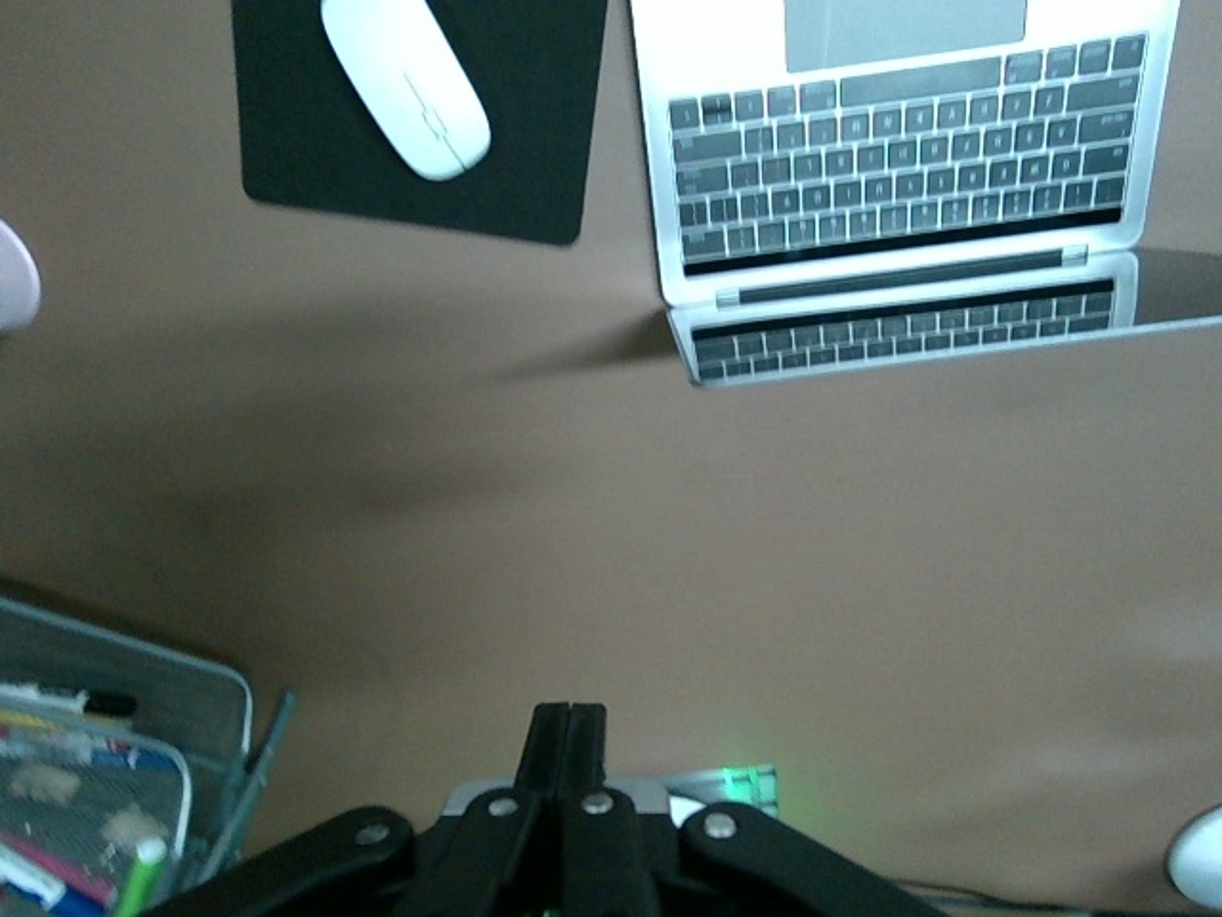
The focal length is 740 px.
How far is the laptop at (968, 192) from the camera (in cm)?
45.7
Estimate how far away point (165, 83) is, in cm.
42.4
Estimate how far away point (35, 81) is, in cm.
42.4
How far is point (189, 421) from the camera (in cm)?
51.0
